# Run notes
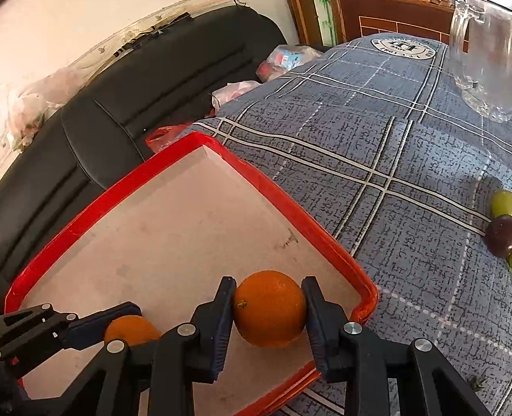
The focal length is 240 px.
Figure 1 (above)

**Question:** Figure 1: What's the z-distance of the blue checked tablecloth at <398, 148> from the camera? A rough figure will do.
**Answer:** 164 mm

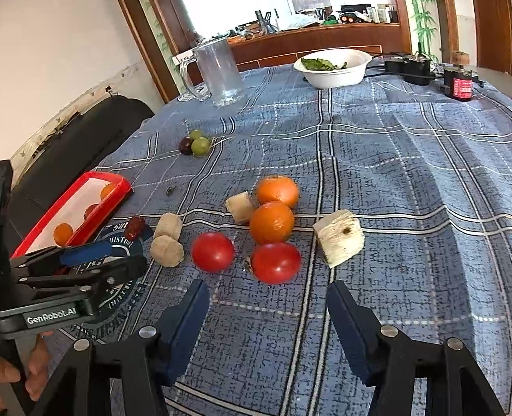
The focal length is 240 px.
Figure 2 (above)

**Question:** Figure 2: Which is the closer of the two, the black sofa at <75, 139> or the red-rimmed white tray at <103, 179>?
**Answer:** The red-rimmed white tray

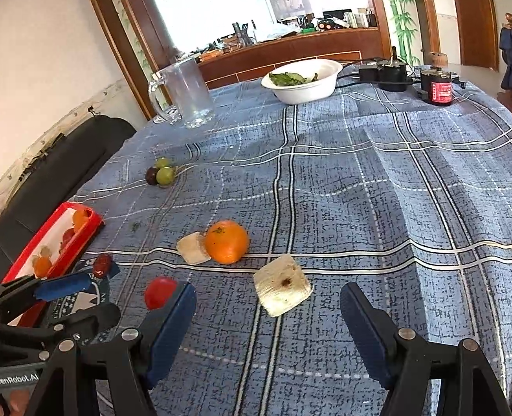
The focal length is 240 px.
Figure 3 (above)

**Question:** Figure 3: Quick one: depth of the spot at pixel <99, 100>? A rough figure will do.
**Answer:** 1317 mm

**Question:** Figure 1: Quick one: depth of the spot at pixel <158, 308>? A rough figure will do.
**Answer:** 142 mm

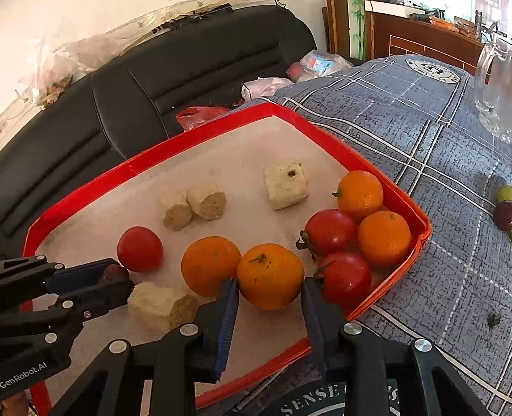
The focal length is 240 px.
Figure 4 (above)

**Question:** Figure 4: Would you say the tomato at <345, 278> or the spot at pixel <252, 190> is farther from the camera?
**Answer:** The spot at pixel <252, 190>

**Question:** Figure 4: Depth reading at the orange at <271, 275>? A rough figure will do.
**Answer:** 109 mm

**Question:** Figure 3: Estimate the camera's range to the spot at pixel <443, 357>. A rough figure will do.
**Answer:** 50 mm

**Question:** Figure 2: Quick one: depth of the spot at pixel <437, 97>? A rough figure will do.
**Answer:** 296 mm

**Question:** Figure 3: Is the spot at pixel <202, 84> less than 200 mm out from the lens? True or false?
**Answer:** False

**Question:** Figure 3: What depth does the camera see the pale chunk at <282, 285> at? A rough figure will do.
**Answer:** 133 mm

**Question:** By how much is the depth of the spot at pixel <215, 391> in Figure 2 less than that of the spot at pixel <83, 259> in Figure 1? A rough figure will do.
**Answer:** 68 mm

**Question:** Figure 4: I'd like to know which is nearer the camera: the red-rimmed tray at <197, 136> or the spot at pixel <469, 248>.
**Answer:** The spot at pixel <469, 248>

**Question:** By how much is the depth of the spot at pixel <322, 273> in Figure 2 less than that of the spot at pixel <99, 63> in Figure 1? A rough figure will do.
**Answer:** 566 mm

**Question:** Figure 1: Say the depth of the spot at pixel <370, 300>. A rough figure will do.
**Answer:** 92 mm

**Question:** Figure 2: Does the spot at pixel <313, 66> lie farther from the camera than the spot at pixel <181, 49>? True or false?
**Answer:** False

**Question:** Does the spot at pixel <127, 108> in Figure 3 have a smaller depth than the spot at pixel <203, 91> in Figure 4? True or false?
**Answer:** False

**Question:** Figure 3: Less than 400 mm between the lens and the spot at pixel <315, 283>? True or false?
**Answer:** True

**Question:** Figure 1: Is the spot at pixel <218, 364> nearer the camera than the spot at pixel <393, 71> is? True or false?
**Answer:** True

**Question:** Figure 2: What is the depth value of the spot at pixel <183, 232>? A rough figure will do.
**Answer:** 237 mm

